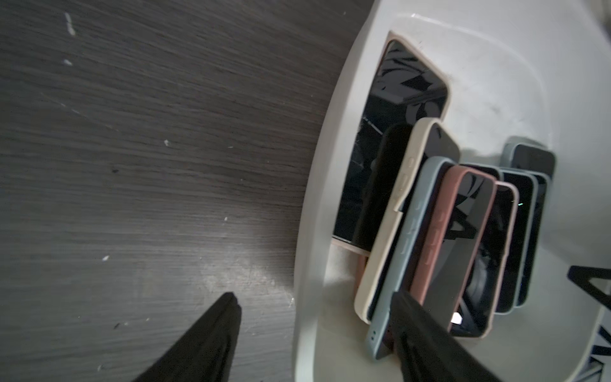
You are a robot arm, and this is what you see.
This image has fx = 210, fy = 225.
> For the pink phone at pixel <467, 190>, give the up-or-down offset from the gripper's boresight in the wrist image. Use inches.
0.4 inches up
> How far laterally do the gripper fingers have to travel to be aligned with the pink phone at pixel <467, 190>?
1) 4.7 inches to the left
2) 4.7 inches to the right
2) 4.7 inches to the right
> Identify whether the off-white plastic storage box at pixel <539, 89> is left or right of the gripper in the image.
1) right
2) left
1) right
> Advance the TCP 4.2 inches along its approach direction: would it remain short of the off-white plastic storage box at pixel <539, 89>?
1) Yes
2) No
1) Yes
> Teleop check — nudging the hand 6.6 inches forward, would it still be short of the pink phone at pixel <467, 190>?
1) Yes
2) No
2) No
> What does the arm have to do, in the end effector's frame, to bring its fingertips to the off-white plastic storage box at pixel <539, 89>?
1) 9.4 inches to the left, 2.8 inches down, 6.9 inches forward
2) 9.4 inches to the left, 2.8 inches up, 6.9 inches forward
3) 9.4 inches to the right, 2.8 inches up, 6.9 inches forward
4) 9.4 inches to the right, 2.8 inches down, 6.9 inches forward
3) 9.4 inches to the right, 2.8 inches up, 6.9 inches forward
